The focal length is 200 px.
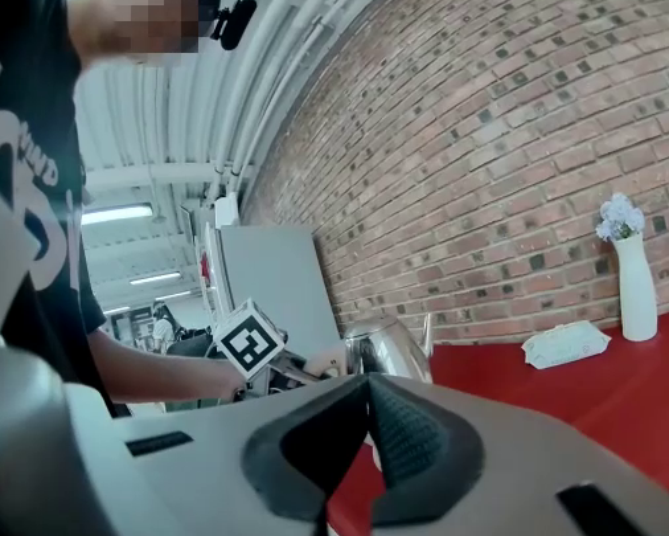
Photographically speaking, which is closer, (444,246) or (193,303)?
(444,246)

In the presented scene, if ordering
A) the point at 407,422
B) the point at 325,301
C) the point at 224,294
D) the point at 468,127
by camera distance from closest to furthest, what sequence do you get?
the point at 407,422 → the point at 468,127 → the point at 224,294 → the point at 325,301

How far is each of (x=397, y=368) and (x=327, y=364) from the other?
0.343ft

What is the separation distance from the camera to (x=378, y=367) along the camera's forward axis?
23.8 centimetres

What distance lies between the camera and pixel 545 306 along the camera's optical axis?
1.218 feet

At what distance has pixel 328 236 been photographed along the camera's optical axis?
117.1 centimetres

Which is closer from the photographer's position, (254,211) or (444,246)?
(444,246)

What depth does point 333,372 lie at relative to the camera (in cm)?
28.1

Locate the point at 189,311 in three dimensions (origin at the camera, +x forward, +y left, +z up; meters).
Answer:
(4.133, 3.352, -0.952)

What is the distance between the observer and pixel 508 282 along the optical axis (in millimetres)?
459

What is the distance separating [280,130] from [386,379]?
6.533 feet

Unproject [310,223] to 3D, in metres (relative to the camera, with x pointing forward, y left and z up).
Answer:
(1.319, 0.164, 0.297)

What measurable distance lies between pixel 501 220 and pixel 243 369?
694 millimetres

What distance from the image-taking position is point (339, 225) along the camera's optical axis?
3.528ft

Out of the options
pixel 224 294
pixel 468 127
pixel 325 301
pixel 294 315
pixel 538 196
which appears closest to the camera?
pixel 538 196

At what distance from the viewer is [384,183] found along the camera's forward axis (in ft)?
2.598

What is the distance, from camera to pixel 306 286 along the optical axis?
1.087 m

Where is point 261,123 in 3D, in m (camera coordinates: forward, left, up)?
(1.417, 0.623, 1.158)

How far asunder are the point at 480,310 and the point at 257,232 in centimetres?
105.1

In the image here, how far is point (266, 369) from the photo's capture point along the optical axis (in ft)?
0.770

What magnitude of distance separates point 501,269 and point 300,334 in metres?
0.917

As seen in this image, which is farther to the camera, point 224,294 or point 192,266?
point 192,266

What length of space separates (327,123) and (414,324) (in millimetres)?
1182
